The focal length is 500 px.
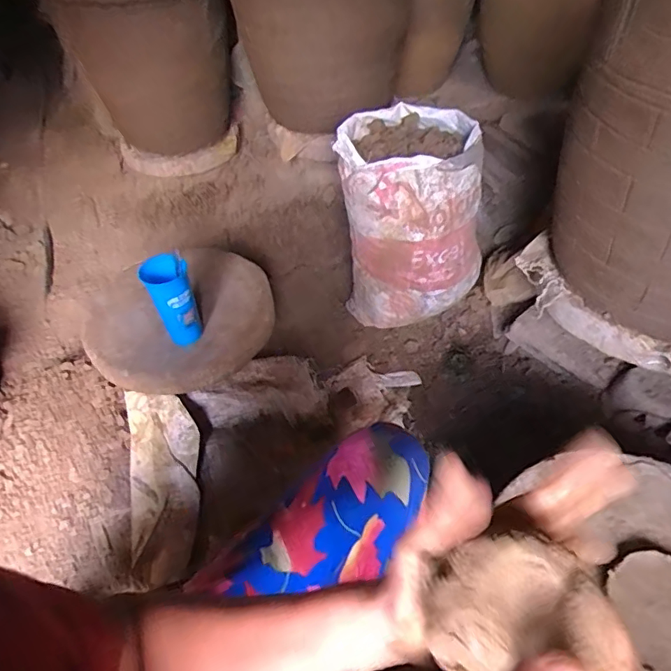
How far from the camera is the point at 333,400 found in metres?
1.032

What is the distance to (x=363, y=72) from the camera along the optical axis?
48.30 inches

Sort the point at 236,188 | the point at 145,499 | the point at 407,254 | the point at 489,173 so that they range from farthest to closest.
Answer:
the point at 236,188
the point at 489,173
the point at 407,254
the point at 145,499

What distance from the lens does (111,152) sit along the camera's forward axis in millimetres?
1647

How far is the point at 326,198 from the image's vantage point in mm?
1408

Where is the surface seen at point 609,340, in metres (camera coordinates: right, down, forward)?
(0.435, 0.007, 0.791)

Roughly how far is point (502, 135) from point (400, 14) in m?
0.452

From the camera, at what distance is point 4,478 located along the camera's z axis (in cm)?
89.4

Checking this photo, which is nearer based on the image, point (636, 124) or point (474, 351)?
point (636, 124)

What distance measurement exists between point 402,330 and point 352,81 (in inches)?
25.21

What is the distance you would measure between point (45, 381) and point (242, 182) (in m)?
0.828

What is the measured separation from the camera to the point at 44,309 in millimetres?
1261

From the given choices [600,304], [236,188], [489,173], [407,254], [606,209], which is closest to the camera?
[606,209]

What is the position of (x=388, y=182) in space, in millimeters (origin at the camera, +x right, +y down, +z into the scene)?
(99, -286, 932)

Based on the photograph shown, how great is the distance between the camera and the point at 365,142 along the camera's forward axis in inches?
40.62

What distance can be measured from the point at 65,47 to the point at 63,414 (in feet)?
4.017

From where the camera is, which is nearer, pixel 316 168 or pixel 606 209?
pixel 606 209

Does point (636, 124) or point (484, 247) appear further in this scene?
point (484, 247)

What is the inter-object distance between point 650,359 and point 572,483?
0.629 metres

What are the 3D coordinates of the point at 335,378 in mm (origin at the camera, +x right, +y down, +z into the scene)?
(-1, 92, 1066)

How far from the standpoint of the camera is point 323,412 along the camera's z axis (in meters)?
1.006

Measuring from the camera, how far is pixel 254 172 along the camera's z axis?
157.2 cm

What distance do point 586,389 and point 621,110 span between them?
0.512 metres
